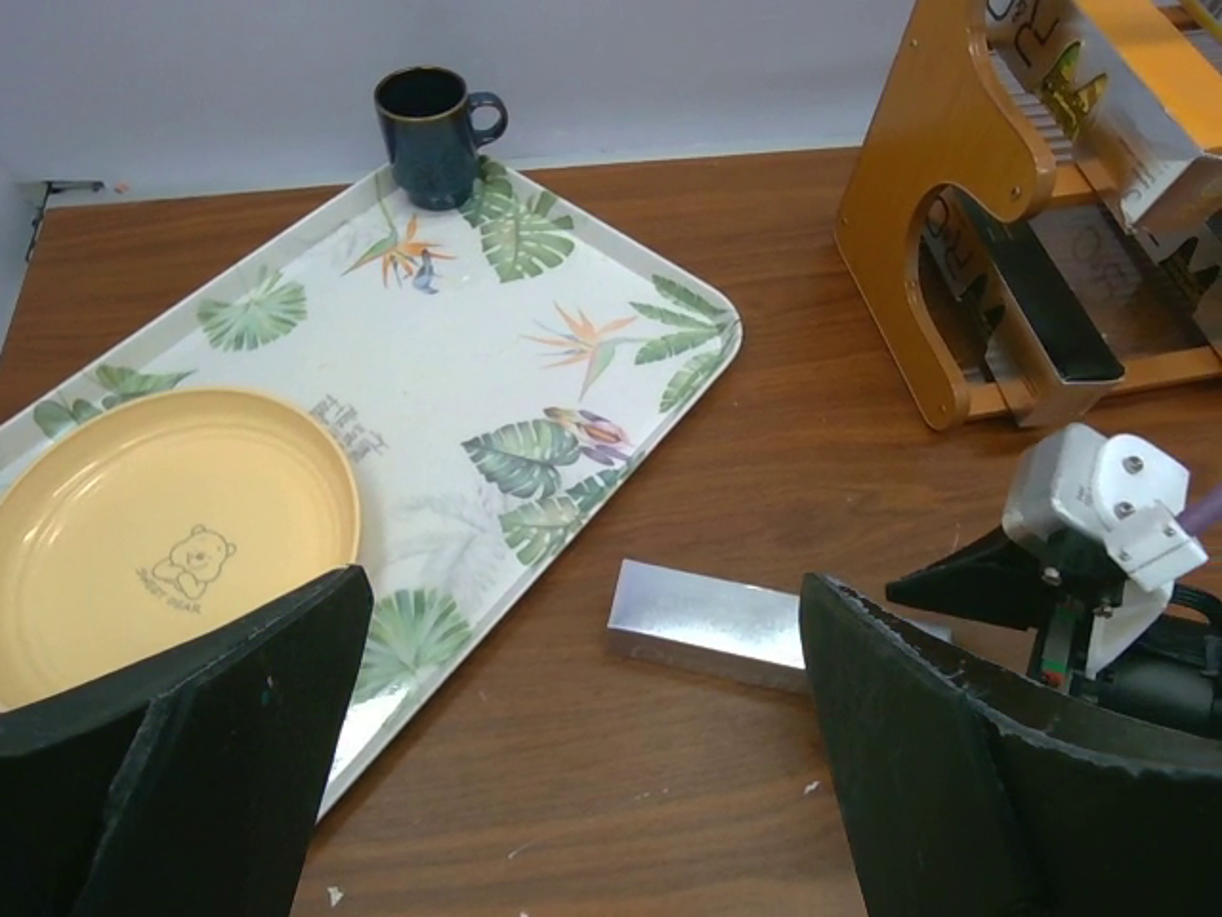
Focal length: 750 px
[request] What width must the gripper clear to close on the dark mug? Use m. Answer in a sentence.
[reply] The real-world width of the dark mug is close to 0.077 m.
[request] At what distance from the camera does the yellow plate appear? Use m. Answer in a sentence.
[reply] Looking through the camera, the yellow plate is about 0.418 m away.
